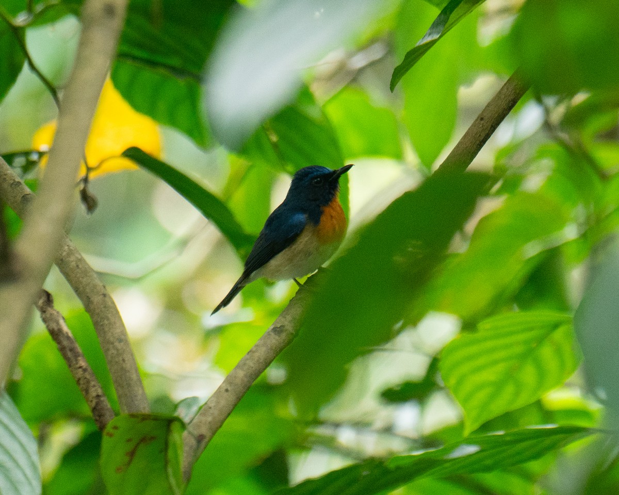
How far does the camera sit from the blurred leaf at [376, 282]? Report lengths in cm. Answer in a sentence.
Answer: The camera is separated from the blurred leaf at [376, 282] by 53.0 cm.
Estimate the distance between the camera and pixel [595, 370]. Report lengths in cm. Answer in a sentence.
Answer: Pixel [595, 370] appears at a camera distance of 53.5 cm.
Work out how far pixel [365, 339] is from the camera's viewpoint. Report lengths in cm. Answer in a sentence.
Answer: Looking through the camera, pixel [365, 339] is about 52.5 cm away.
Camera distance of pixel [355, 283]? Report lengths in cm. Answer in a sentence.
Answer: Pixel [355, 283] sits 52.9 cm from the camera.
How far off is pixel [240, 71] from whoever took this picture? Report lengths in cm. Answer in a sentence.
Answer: Pixel [240, 71] appears at a camera distance of 59.0 cm.
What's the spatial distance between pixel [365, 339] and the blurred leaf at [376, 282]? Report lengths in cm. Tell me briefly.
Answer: Straight-line distance, pixel [365, 339] to the blurred leaf at [376, 282]: 3.1 cm.
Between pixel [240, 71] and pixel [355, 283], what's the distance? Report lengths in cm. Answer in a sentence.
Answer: Pixel [240, 71] and pixel [355, 283] sit about 15.6 cm from each other.
